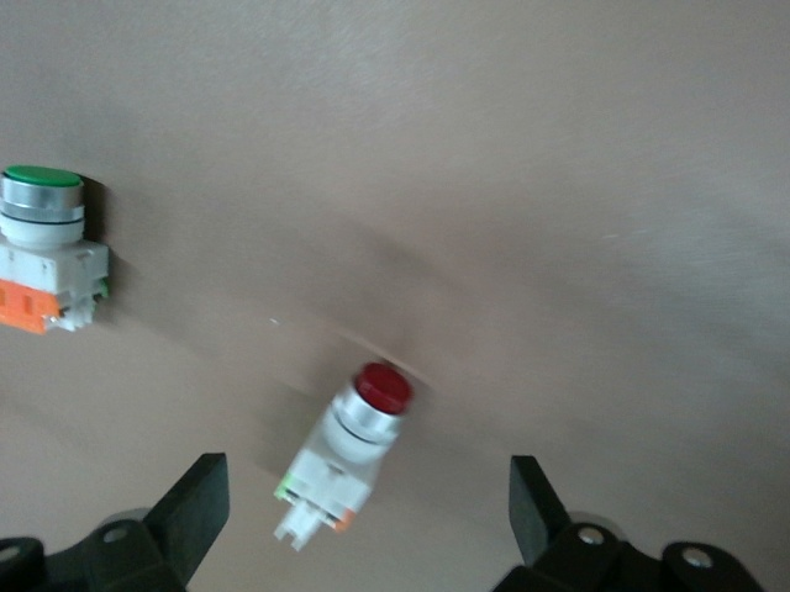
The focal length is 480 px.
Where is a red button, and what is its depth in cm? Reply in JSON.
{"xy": [351, 444], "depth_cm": 18.7}
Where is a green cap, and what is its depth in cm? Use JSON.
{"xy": [43, 176], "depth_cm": 18.4}
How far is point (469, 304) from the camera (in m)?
0.194
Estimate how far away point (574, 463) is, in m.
0.211
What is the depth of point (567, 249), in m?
0.182
